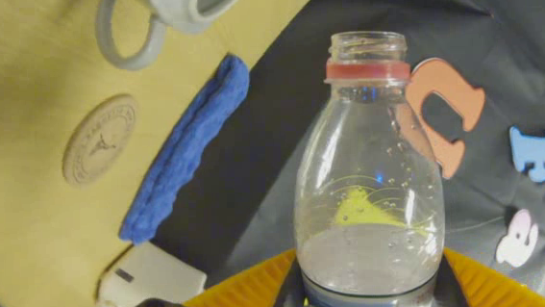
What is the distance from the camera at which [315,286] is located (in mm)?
116

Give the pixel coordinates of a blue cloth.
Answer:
(185, 145)

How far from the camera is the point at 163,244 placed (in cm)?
65.5

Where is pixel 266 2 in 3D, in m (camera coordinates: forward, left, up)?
(0.456, 0.025, 0.275)

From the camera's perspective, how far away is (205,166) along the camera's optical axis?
0.669 m

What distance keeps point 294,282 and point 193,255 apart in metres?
0.609

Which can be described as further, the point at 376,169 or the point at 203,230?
the point at 203,230

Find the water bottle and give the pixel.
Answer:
(370, 214)

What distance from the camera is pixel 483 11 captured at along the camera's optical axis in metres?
0.769

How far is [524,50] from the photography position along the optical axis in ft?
2.738

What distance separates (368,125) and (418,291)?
7.6cm

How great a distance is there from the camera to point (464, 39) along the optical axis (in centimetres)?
79.9

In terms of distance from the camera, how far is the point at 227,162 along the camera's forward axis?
669mm

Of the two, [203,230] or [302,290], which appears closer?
[302,290]

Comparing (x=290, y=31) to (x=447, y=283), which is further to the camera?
(x=290, y=31)

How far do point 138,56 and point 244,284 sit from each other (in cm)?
11.0

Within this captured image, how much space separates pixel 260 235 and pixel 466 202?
2.015 feet

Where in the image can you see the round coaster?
[99,139]

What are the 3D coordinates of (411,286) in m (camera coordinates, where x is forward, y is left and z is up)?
(0.099, -0.047, -0.059)

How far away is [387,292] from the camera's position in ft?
0.328

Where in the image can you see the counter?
(16, 79)
